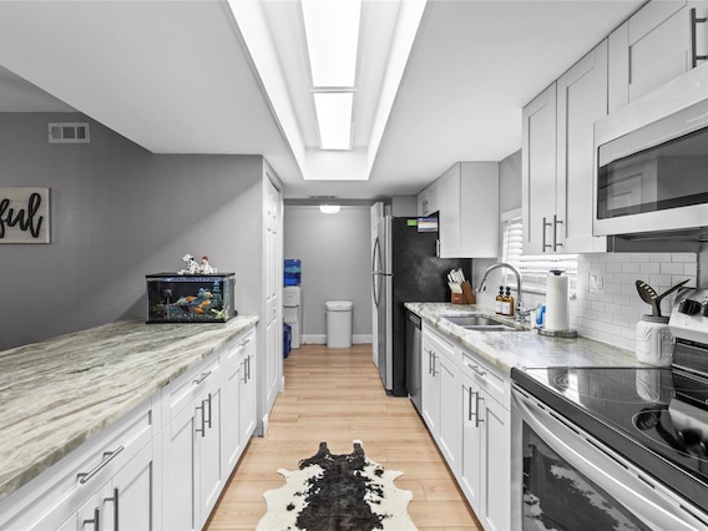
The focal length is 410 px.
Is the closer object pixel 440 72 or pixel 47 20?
pixel 47 20

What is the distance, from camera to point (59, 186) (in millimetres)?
3055

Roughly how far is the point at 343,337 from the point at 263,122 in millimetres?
4460

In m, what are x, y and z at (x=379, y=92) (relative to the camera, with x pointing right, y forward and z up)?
(0.17, 2.75, 1.17)

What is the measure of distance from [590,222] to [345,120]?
75.8 inches

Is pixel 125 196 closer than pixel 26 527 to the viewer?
No

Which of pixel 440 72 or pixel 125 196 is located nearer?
pixel 440 72

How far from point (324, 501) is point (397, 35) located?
2.49m

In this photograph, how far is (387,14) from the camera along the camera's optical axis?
6.33 feet

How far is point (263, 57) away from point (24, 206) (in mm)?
2427

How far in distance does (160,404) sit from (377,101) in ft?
7.79

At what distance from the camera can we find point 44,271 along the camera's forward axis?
305 centimetres

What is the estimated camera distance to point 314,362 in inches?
216

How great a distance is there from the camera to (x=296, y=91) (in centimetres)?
271

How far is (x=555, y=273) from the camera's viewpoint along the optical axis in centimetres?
218

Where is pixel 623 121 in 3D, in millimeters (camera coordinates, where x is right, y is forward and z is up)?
(859, 1322, 458)

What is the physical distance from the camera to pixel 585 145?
5.68 feet

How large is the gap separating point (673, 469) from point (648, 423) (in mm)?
245

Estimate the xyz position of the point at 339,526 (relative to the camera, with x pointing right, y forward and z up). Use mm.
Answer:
(-74, 2043, -1316)

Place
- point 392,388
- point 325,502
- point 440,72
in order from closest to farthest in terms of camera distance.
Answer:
point 440,72 → point 325,502 → point 392,388

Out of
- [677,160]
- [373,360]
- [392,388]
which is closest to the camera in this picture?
[677,160]

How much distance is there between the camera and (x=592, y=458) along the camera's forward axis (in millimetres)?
1052

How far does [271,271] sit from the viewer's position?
3617mm
